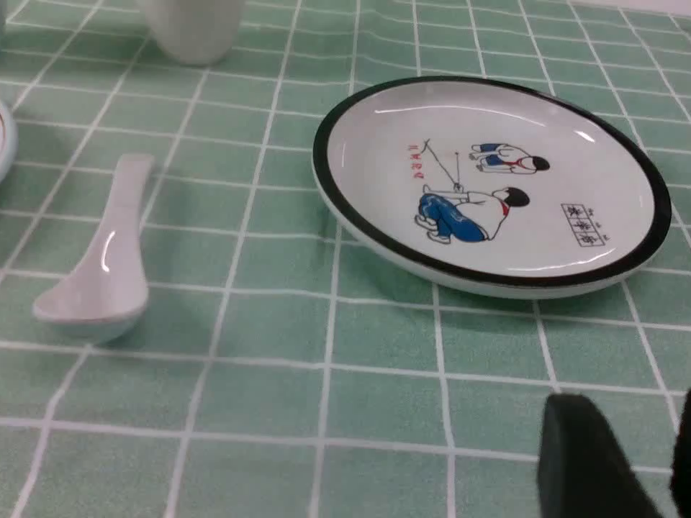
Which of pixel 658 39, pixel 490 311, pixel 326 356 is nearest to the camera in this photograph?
pixel 326 356

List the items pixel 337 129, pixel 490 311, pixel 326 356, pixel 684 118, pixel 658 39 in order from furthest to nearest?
1. pixel 658 39
2. pixel 684 118
3. pixel 337 129
4. pixel 490 311
5. pixel 326 356

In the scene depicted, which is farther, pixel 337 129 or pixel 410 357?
pixel 337 129

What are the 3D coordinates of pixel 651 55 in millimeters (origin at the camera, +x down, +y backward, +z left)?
(-163, -509, -244)

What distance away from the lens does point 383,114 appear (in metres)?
0.387

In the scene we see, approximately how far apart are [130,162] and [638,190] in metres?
0.264

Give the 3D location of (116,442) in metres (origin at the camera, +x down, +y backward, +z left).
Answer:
(0.065, -0.238, 0.080)

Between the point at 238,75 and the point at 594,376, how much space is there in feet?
0.975

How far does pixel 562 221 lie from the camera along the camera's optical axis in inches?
13.28

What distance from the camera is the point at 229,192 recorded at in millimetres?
348

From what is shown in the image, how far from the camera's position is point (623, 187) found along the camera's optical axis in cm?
34.8

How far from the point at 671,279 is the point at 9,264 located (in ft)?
1.017

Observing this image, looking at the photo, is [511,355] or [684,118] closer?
[511,355]

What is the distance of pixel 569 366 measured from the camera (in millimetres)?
274

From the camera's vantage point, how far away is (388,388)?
0.261 metres

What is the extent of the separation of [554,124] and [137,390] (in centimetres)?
28.4

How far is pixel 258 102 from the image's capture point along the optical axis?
41.6cm

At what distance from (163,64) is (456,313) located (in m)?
0.271

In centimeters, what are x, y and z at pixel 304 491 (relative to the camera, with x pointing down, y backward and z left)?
(8.1, -22.7, 1.4)

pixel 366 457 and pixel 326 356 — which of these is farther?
pixel 326 356

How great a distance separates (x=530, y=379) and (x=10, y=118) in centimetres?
28.9

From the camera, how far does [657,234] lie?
307 millimetres

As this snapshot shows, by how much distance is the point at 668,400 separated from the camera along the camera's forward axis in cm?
26.3
